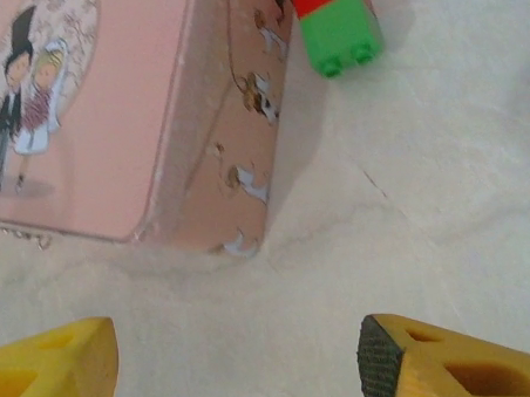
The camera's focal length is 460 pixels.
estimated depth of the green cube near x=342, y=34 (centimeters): 22
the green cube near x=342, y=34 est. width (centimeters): 3
